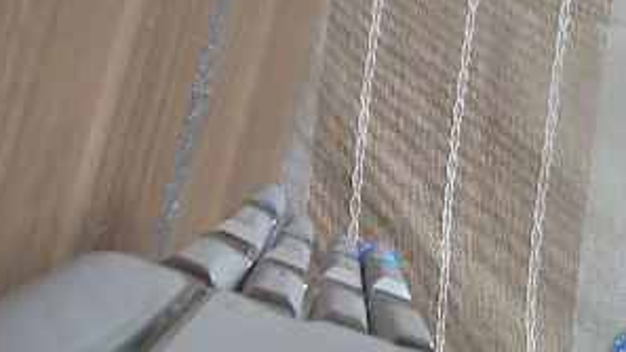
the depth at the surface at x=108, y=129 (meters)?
0.196

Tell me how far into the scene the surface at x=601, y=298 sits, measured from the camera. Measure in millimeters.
462

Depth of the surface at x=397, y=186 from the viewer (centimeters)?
50.2

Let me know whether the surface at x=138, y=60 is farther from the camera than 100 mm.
yes

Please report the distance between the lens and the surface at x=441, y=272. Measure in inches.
19.1

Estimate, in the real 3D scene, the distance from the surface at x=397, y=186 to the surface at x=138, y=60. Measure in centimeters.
34.3

